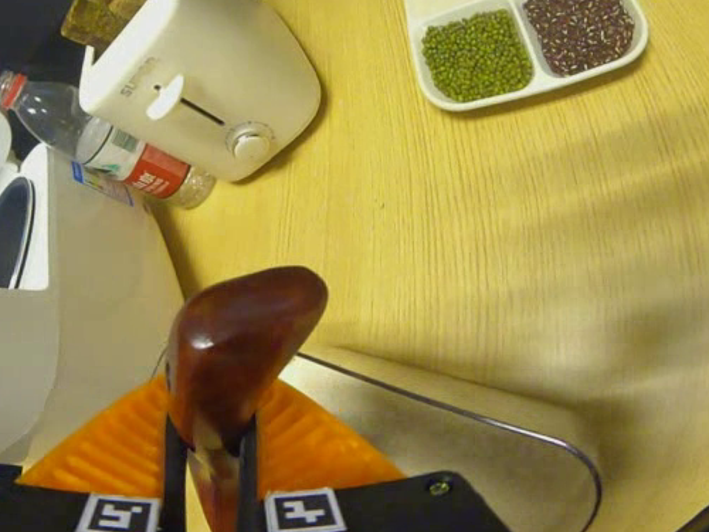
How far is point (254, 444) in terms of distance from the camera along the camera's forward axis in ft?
0.334

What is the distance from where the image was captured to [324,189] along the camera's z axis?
0.324 meters

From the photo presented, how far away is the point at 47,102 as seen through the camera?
258 mm

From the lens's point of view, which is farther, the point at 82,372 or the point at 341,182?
the point at 341,182

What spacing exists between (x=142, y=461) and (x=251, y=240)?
279 mm

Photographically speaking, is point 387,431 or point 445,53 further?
point 445,53

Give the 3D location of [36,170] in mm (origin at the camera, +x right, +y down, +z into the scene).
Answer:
(-245, -78, 284)

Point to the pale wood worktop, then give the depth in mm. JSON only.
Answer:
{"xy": [572, 230], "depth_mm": 219}

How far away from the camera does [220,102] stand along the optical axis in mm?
270

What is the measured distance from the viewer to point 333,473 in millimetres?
96

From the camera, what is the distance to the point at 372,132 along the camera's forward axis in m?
0.309

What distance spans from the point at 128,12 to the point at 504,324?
12.90 inches

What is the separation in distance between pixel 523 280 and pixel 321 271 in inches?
5.39

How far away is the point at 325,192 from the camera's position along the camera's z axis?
322 millimetres

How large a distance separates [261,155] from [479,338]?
212 mm

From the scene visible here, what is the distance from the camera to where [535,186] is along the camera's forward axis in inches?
9.29

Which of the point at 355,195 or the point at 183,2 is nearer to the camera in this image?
the point at 183,2

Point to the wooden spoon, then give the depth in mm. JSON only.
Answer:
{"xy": [234, 356], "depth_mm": 84}

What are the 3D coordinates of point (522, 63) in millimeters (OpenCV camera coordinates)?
(111, -126, 238)
